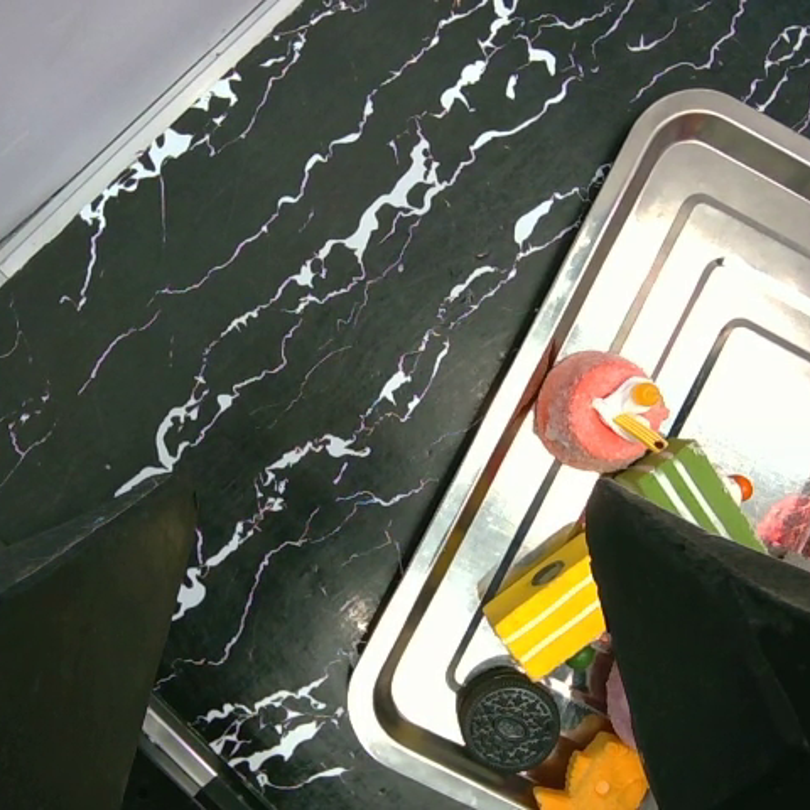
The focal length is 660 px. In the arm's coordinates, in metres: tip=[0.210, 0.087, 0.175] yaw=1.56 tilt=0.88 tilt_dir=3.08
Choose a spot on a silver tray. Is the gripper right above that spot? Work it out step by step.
Silver tray: pixel (741, 262)
Where the gripper would land: (372, 454)
Offset right in the picture ≈ 0.177 m
Offset up in the picture ≈ 0.091 m
Picture right, in the arm's axes = (cos(yaw), sin(yaw)) = (cos(1.56), sin(1.56)) = (0.011, 1.000)
Picture up, in the arm's axes = (-sin(yaw), cos(yaw)) = (-1.000, 0.011)
Move = offset right · picture right + offset up · picture up = 0.177 · (0.011, 1.000) + 0.091 · (-1.000, 0.011) = (-0.089, 0.178) m
New position = tip + move = (0.210, 0.087) + (-0.089, 0.178) = (0.121, 0.265) m
Length of the move = √((-0.089)² + 0.178²) = 0.199 m
Lined up (within 0.02 m)? 0.199 ≥ 0.02, so no
